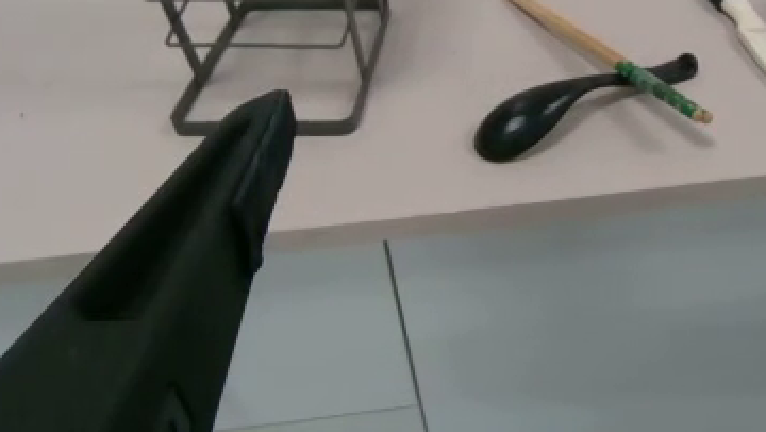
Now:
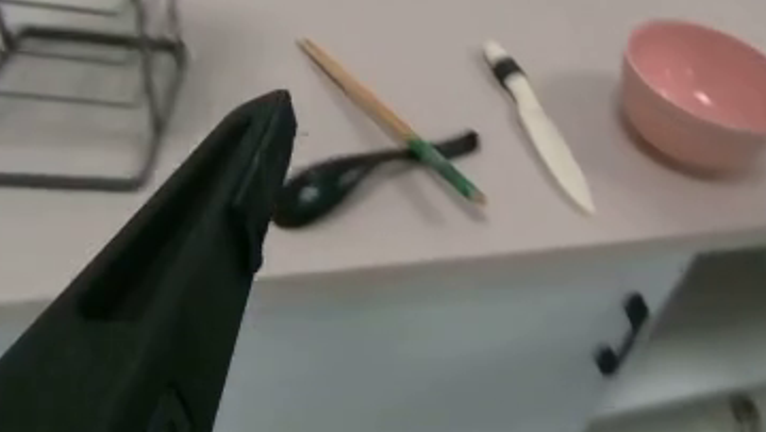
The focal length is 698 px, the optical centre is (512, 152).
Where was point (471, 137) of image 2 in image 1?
[686, 59]
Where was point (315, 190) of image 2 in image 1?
[524, 120]
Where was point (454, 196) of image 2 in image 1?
[673, 120]
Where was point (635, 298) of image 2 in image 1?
out of view
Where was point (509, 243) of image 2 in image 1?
[741, 167]
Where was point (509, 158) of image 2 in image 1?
[733, 78]
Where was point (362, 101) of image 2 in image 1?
[564, 34]
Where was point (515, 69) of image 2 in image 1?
out of view
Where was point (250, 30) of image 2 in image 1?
out of view
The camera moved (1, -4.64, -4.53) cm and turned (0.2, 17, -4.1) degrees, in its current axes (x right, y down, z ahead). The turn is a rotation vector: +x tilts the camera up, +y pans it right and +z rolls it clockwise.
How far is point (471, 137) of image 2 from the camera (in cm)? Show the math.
Same point in image 1: (686, 59)
Lens distortion: small
With the camera's turn undone = (686, 59) rotated by (-0.2, -17, 4.1) degrees = (481, 69)
Disparity in y = 69 − 137 = -68 px
Pixels from centre = 69 − 152 = -83 px
Depth = (focal length × move down − pixels from centre × move ahead) / disparity = (698 × (-4.64) − (-83) × (-4.53)) / (-68) = (-3238.72 − 375.99) / (-68) = -3614.71 / (-68) = 53.2 cm
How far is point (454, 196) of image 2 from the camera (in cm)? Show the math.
Same point in image 1: (673, 120)
Lens distortion: small
With the camera's turn undone = (673, 120) rotated by (-0.2, -17, 4.1) degrees = (465, 127)
Disparity in y = 127 − 196 = -69 px
Pixels from centre = 127 − 152 = -25 px
Depth = (focal length × move down − pixels from centre × move ahead) / disparity = (698 × (-4.64) − (-25) × (-4.53)) / (-69) = (-3238.72 − 113.25) / (-69) = -3351.97 / (-69) = 48.6 cm
